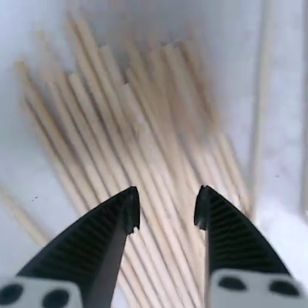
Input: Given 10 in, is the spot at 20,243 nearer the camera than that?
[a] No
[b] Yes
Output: b
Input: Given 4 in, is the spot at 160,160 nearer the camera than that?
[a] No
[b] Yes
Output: a
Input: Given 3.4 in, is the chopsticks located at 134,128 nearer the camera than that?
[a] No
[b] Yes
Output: a
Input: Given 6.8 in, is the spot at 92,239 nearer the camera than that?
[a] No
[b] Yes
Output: b
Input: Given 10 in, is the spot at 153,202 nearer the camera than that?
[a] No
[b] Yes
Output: b
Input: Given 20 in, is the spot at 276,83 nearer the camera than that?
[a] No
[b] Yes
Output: b
